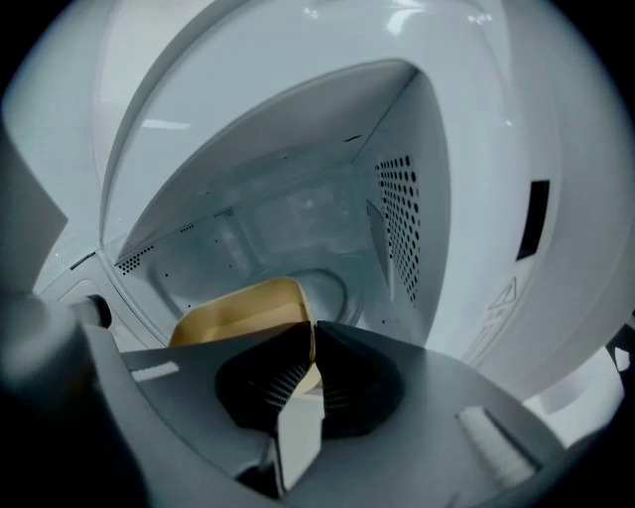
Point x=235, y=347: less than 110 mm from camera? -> yes
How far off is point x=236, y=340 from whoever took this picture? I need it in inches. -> 2.7 in
